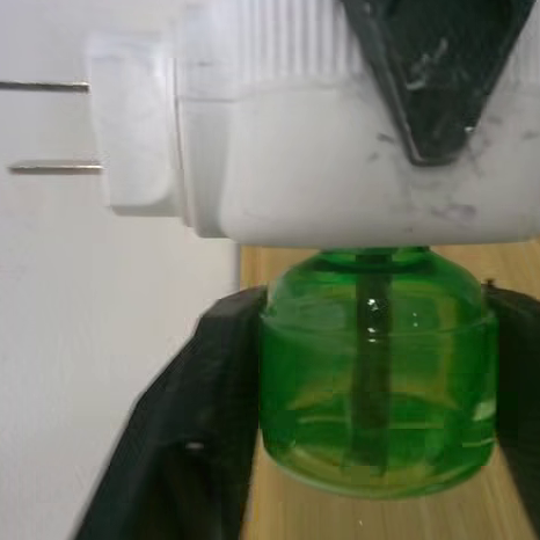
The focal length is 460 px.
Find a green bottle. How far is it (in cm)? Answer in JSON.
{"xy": [380, 357], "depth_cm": 6.9}
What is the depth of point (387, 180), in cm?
5.9
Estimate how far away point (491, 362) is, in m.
0.077
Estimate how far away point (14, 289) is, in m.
0.222
